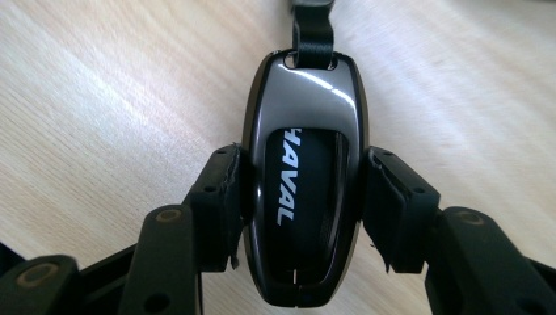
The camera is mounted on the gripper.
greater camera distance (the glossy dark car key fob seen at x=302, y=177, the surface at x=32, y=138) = surface at x=32, y=138
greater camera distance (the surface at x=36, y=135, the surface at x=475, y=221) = surface at x=36, y=135
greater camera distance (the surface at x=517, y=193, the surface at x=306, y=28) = surface at x=517, y=193
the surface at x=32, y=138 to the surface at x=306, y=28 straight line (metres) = 0.126
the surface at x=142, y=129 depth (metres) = 0.123
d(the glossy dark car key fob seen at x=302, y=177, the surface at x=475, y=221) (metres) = 0.043
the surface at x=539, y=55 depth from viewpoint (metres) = 0.120
